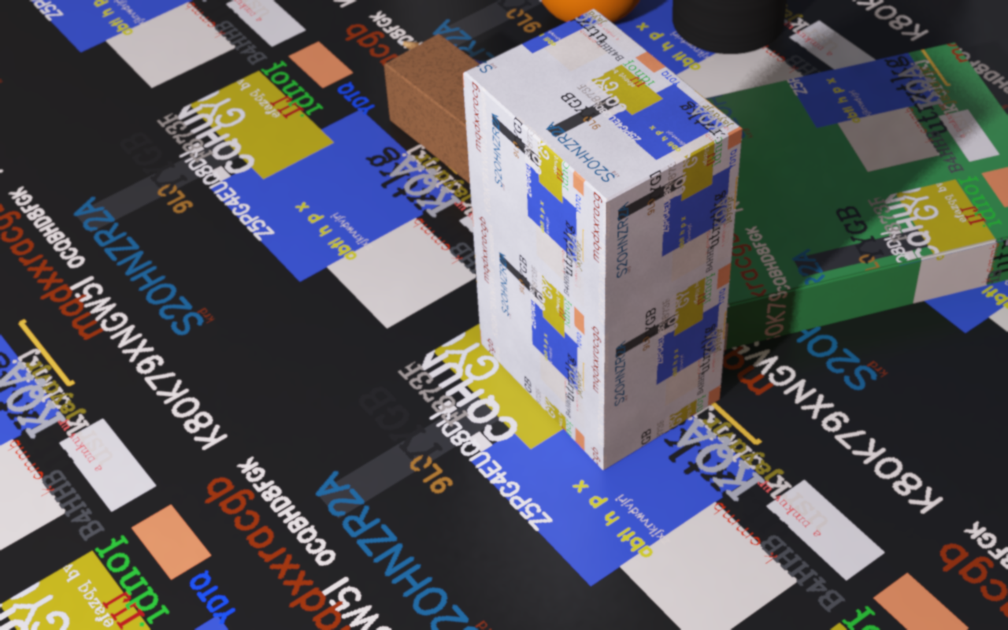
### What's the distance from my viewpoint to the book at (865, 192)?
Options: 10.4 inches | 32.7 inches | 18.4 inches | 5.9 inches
32.7 inches

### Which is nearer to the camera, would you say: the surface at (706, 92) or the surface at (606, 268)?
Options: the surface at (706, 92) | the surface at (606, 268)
the surface at (606, 268)

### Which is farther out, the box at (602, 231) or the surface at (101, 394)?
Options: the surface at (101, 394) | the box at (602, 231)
the surface at (101, 394)

